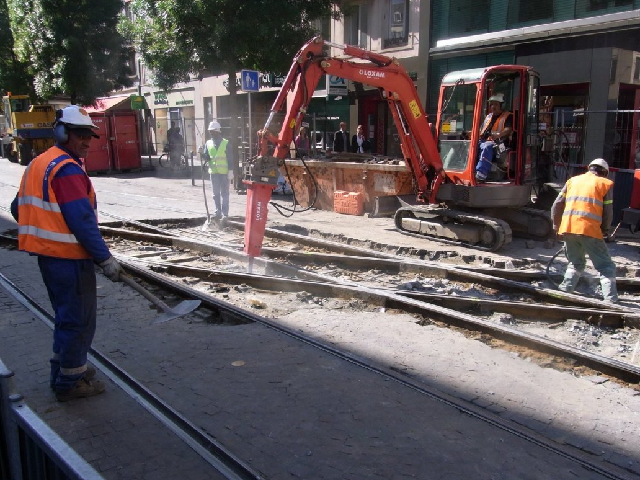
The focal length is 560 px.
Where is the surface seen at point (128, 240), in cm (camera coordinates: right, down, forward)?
(-371, 2, 1082)

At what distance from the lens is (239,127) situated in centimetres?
2092

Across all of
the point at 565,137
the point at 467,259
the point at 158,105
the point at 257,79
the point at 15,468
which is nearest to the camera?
the point at 15,468

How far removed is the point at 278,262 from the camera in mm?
8888

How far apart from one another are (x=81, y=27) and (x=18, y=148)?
22.4 feet

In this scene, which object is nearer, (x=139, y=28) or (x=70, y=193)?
(x=70, y=193)

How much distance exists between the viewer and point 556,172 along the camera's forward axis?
13366 millimetres

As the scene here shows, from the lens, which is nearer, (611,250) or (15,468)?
(15,468)

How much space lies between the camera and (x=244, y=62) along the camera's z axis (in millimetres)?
18564

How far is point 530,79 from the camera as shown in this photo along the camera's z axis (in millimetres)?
9939

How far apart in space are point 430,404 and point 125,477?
2.29 meters

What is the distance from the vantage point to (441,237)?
10.8m

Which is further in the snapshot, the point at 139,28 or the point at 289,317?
the point at 139,28

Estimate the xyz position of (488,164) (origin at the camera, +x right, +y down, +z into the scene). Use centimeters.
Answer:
(304, -136, 1008)

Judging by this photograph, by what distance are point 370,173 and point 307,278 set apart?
5.85 m

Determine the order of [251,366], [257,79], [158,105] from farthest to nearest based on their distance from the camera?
[158,105]
[257,79]
[251,366]

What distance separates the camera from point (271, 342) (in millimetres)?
5586

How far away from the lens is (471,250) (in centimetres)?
1005

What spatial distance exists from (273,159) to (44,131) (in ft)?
78.4

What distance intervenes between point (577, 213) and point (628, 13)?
9.67 meters

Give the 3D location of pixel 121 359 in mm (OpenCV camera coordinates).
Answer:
(-1844, 1108, 5179)

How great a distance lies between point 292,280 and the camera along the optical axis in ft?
25.0

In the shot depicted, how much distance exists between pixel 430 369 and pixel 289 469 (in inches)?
77.1
